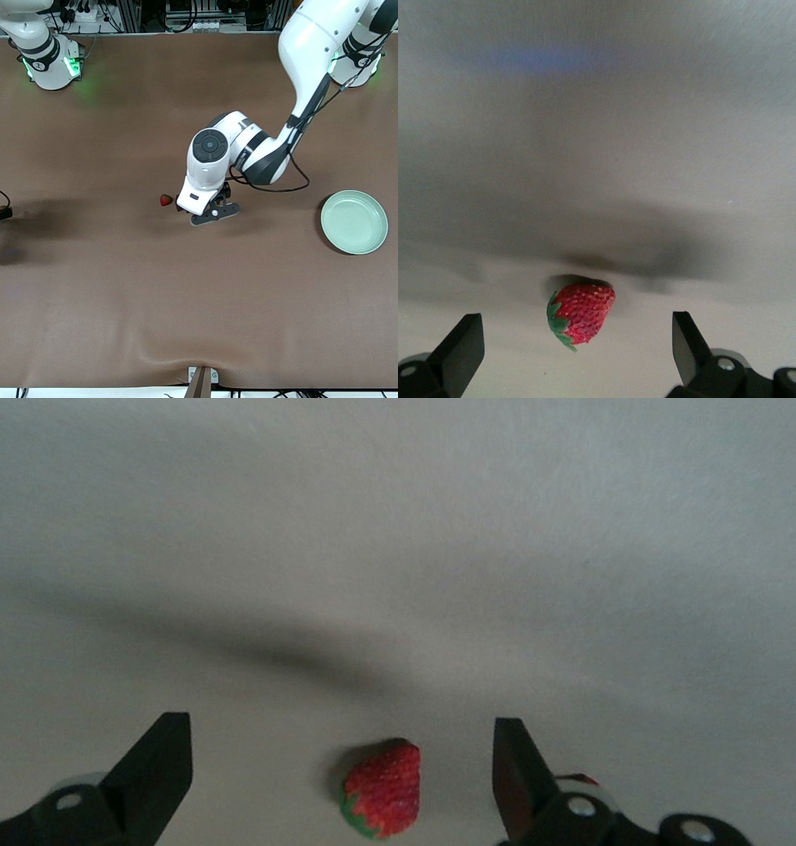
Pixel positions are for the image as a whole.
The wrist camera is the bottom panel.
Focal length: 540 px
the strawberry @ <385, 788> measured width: 3.0 cm
